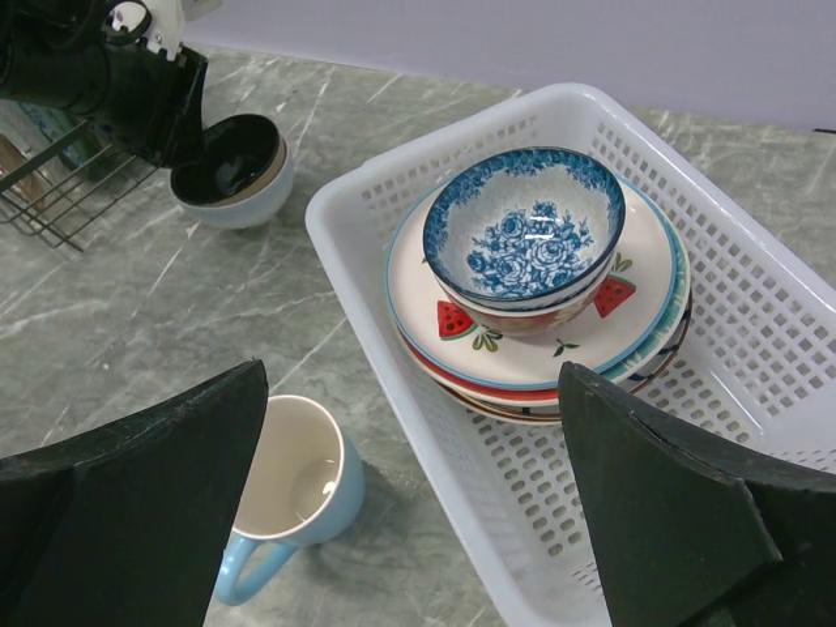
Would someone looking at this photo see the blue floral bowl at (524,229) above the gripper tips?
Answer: yes
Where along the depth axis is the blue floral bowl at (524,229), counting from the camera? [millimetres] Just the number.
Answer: 351
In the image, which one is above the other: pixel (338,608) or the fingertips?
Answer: the fingertips
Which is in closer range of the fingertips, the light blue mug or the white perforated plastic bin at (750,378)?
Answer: light blue mug
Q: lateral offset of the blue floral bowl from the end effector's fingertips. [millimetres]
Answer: right 70
